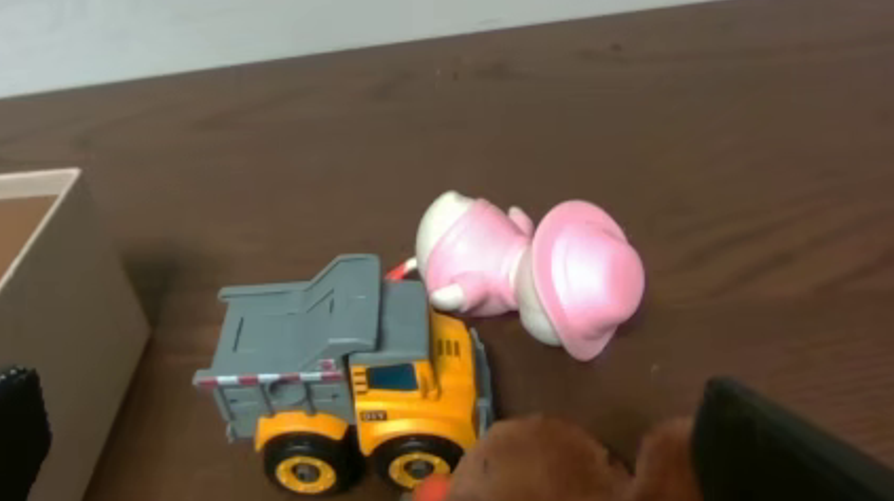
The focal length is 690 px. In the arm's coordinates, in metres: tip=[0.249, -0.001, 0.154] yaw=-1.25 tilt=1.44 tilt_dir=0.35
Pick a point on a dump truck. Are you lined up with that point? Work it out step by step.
Dump truck: pixel (345, 379)
Where the gripper would land if lowered straight down: below the image
Error right in the image ≈ -0.025 m
Error up in the image ≈ 0.098 m
Image right, in the arm's axes = (cos(yaw), sin(yaw)) = (cos(-1.25), sin(-1.25)) = (0.315, -0.949)
Image up, in the arm's axes = (-sin(yaw), cos(yaw)) = (0.949, 0.315)
Move = error right × image right + error up × image up = -0.025 × (0.315, -0.949) + 0.098 × (0.949, 0.315) = (0.085, 0.055) m
Target = tip + move = (0.249, -0.001) + (0.085, 0.055) = (0.334, 0.054) m
Distance to move = √(0.085² + 0.055²) = 0.101 m
Lined up (within 0.02 m)? 0.101 ≥ 0.02, so no
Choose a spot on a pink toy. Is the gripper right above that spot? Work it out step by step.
Pink toy: pixel (556, 271)
Where the gripper would land if lowered straight down: below the image
Error right in the image ≈ 0.056 m
Error up in the image ≈ 0.151 m
Image right, in the arm's axes = (cos(yaw), sin(yaw)) = (cos(-1.25), sin(-1.25)) = (0.315, -0.949)
Image up, in the arm's axes = (-sin(yaw), cos(yaw)) = (0.949, 0.315)
Move = error right × image right + error up × image up = 0.056 × (0.315, -0.949) + 0.151 × (0.949, 0.315) = (0.161, -0.006) m
Target = tip + move = (0.249, -0.001) + (0.161, -0.006) = (0.410, -0.007) m
Distance to move = √(0.161² + (-0.006)²) = 0.161 m
Lined up (within 0.02 m)? 0.161 ≥ 0.02, so no
